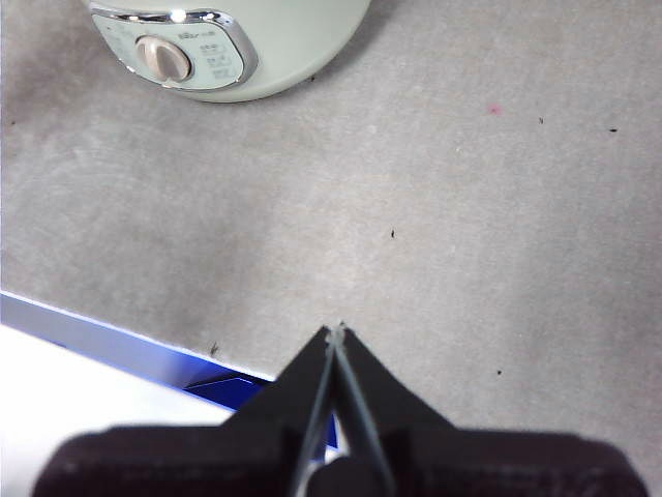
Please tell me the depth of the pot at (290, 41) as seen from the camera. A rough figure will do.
0.35 m
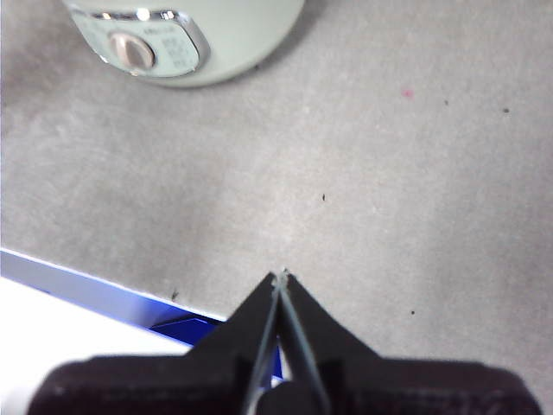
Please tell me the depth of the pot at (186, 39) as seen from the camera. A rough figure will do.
0.33 m
